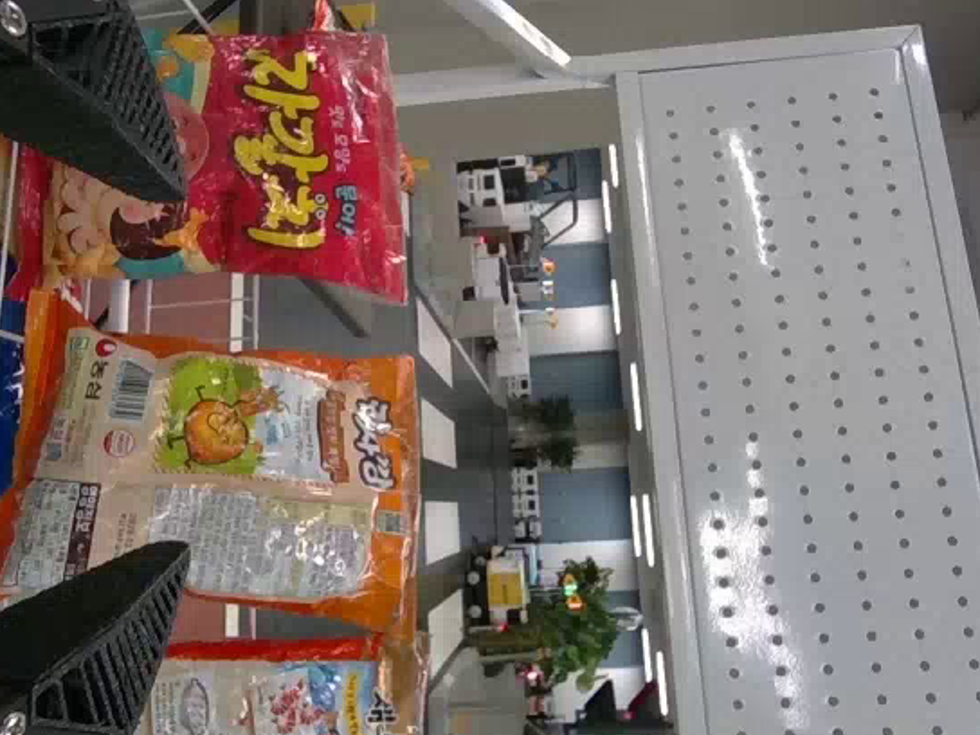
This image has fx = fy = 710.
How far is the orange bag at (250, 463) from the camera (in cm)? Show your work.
Actual span ≈ 21.6 cm
Edges: (16, 451), (417, 473)
Span in the image = √((417 − 16)² + (473 − 451)²) = 402 px
Depth = focal length × actual span ÷ span in the image = 710 × 21.6 ÷ 402 = 38.1 cm
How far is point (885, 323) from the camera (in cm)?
40.6
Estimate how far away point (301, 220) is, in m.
0.409
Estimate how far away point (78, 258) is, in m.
0.384
